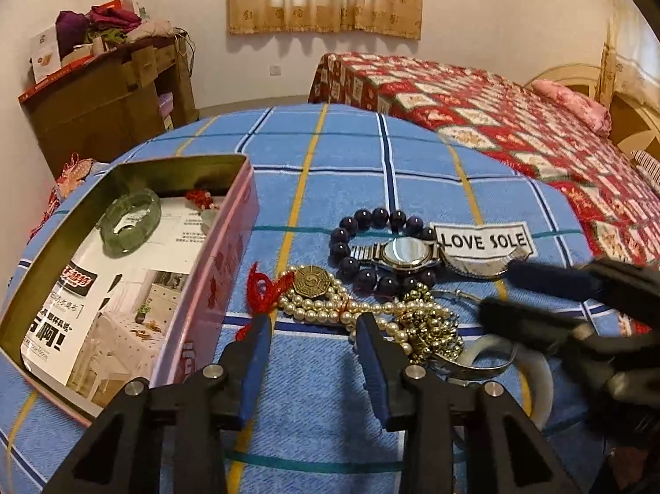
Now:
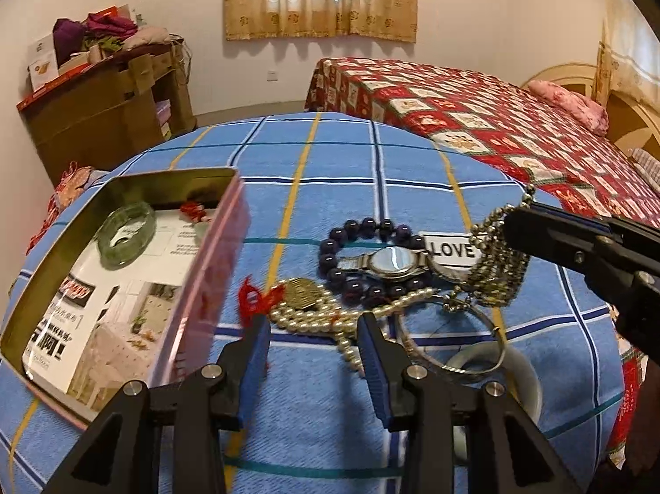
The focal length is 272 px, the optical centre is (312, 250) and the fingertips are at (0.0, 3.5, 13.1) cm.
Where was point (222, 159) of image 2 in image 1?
[229, 148]
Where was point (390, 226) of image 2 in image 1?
[402, 217]
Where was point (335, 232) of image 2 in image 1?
[347, 221]
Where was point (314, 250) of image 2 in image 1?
[325, 239]
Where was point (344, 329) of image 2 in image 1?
[352, 321]
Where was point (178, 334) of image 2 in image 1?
[185, 324]
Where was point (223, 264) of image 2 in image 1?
[232, 252]
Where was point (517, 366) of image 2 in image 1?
[530, 359]
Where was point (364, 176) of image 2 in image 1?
[374, 167]
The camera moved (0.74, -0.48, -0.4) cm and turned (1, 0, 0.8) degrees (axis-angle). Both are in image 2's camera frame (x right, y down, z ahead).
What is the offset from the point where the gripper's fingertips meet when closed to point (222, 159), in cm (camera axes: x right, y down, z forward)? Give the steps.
In image 1: (229, 148)
Lens distortion: small
Without the rotation = (229, 148) rotated by (-1, 0, -0.8) degrees = (228, 155)
Parallax in x = 228 − 222 = 6 px, too small to triangulate
Depth by eye ≈ 29.2 cm
Right of the camera ≈ -10.5 cm
Down from the camera ≈ -10.6 cm
From the fingertips = (right, down, depth) − fingertips = (-10.5, -10.6, 29.2) − (0.0, 3.5, 13.1) = (-10.5, -14.1, 16.1) cm
Would closing now pinch that exact spot? no
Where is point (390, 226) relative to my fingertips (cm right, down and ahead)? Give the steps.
In image 1: (402, 217)
Lens distortion: too large to triangulate
Depth by eye ≈ 20.7 cm
Right of the camera ≈ 6.1 cm
Down from the camera ≈ -1.9 cm
From the fingertips = (right, down, depth) − fingertips = (6.1, -1.9, 20.7) − (0.0, 3.5, 13.1) = (6.1, -5.4, 7.6) cm
Would closing now pinch that exact spot? no
